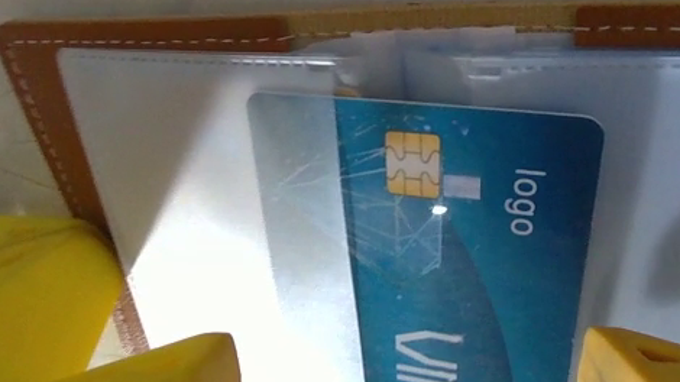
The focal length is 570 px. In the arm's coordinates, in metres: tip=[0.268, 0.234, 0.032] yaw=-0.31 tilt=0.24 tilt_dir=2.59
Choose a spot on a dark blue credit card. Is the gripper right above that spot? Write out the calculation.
Dark blue credit card: pixel (485, 278)
Going straight down, the gripper lands at: (423, 313)
Offset right in the picture ≈ 0.012 m
Offset up in the picture ≈ 0.009 m
Picture right, in the arm's axes = (cos(yaw), sin(yaw)) = (cos(-0.31), sin(-0.31)) = (0.952, -0.305)
Picture up, in the arm's axes = (-sin(yaw), cos(yaw)) = (0.305, 0.952)
Move = offset right × picture right + offset up × picture up = 0.012 × (0.952, -0.305) + 0.009 × (0.305, 0.952) = (0.014, 0.005) m
Goal = tip + move = (0.268, 0.234) + (0.014, 0.005) = (0.282, 0.239) m
Distance to move = √(0.014² + 0.005²) = 0.015 m
Lined up (within 0.02 m)? 0.015 < 0.02, so yes
